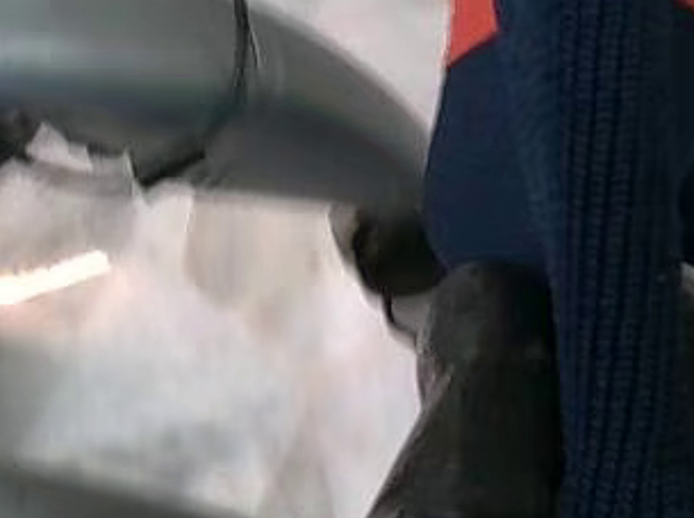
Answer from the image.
<question>Tell me how far into the scene the point at (312, 400) sits, measured from the camera. In centimetres, please. Round it. Tell me briefly.</question>
<answer>101 cm from the camera.</answer>
<question>What's the distance from my viewpoint to the point at (390, 500)? In centimetres, please. Round it. Tell me briefly.</question>
<answer>The point at (390, 500) sits about 6 cm away.</answer>
<question>From this vantage point, how far off is the point at (569, 332)? In centimetres, please. Round it. Tell me briefly.</question>
<answer>I'd estimate 6 cm.</answer>
<question>What's the 3D distance the point at (344, 366) to the point at (622, 98)? In centimetres, please. Round it. Tell me briefly.</question>
<answer>I'd say 97 cm.</answer>
<question>Is the point at (622, 98) more in the foreground than the point at (180, 425)?</question>
<answer>Yes</answer>
<question>I'd like the distance from the camera to the point at (613, 346). In centimetres, please. Round it. Tell me briefly.</question>
<answer>It's roughly 6 cm from the lens.</answer>
<question>Could you estimate how far the point at (344, 366) is from the camera? In centimetres, please. Round it. Tell me briefly.</question>
<answer>101 cm from the camera.</answer>
